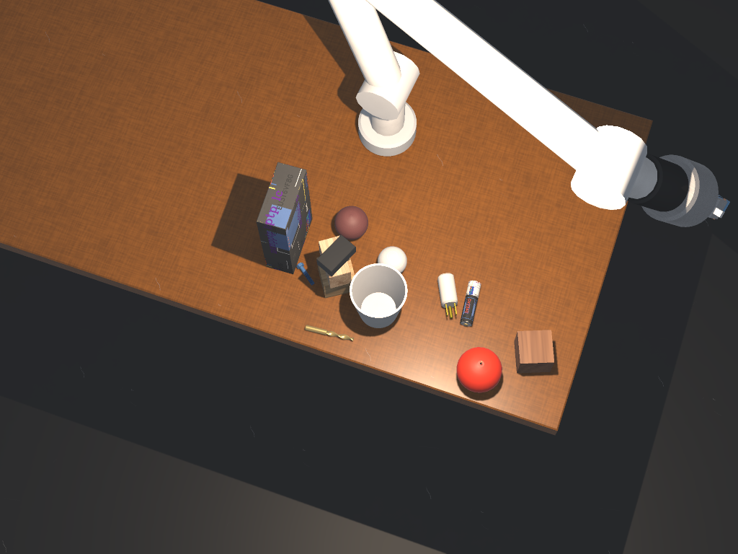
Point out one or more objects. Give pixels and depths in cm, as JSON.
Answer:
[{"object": "plug", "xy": [447, 292], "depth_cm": 181.8}]

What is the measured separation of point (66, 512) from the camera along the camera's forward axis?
2.52 m

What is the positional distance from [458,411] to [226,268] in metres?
0.87

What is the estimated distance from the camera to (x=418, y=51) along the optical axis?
6.535 feet

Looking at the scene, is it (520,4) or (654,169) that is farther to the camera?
(520,4)

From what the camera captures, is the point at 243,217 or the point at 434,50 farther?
the point at 243,217

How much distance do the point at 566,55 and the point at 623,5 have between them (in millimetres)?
190

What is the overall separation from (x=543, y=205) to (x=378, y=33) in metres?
0.39

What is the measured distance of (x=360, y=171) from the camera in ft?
6.30

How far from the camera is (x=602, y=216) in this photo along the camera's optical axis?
6.203ft

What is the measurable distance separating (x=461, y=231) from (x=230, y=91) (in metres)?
0.42

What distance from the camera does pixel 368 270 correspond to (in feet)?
5.86

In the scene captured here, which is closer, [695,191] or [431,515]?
[695,191]

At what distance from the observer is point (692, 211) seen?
1.57 m

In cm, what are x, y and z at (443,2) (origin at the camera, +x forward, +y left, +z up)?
(292.6, -17.2, 63.3)

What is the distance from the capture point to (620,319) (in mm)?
2651

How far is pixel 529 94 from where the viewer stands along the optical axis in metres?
1.47

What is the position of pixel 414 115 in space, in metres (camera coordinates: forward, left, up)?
(1.916, -0.069, 0.243)
